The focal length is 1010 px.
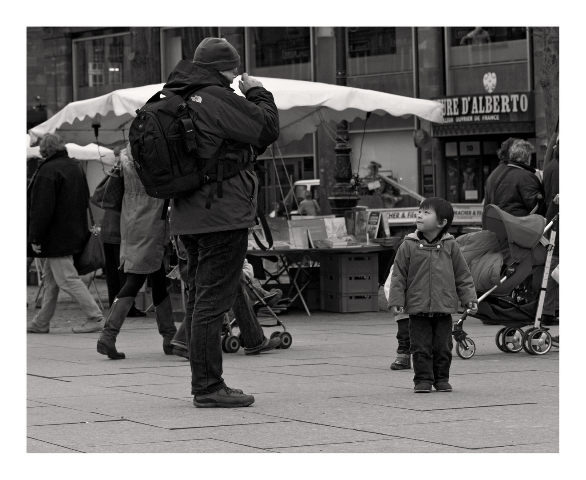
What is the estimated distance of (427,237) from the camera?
21.1 ft

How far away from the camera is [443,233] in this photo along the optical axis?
645 cm

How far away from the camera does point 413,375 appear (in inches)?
274

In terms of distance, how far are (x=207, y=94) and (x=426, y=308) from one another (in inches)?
74.8

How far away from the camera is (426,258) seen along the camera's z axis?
6.33m

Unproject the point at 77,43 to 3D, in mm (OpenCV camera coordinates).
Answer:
(-7657, -6978, 35938)

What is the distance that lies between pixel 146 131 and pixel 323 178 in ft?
48.9

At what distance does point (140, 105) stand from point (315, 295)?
3.20 m

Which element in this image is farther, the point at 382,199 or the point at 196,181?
the point at 382,199

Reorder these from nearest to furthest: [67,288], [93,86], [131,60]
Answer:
1. [67,288]
2. [131,60]
3. [93,86]

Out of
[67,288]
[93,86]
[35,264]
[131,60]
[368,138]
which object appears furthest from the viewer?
[93,86]

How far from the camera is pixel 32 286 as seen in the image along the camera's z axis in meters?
16.8

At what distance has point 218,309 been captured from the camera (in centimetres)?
560

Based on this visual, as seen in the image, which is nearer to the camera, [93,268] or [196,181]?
[196,181]

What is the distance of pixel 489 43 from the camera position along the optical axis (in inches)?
1117

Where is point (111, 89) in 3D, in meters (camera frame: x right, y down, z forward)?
(-6.23, -5.16, 34.59)

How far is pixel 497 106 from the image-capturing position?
27.8m

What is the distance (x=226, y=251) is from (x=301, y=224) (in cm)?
659

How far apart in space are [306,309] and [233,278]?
626 centimetres

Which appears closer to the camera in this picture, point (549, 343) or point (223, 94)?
point (223, 94)

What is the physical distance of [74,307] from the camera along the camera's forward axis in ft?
43.0

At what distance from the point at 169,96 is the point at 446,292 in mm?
2102

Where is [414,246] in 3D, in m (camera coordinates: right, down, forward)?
(0.77, 0.04, 6.39)
